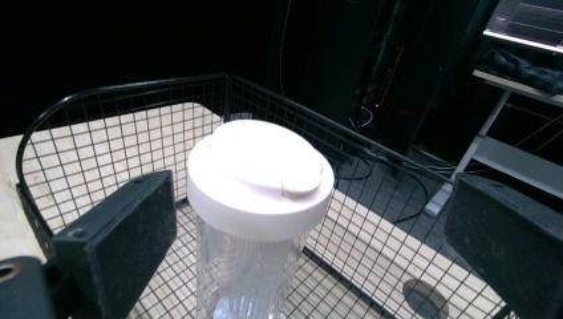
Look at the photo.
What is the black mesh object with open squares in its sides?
A wire basket
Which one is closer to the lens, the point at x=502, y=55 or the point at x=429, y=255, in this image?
the point at x=429, y=255
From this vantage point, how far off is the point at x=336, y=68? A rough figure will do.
roughly 153 centimeters
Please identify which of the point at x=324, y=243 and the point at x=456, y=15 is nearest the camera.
the point at x=324, y=243
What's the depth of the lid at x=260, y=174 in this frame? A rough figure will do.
roughly 14 centimeters
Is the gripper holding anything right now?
No, its fingers are open on either side of a clear container and don't appear to be gripping it.
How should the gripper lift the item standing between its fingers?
Close the fingers evenly around its sides and lift it straight up so it clears the wire rim.
